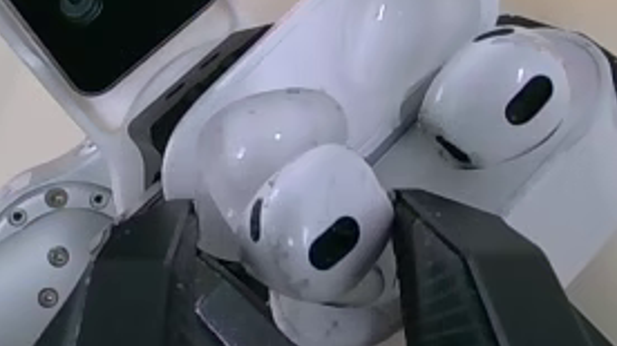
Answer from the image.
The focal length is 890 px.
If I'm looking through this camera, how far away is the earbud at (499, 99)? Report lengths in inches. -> 4.2 in.
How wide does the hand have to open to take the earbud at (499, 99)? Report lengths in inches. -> 0.7 in.
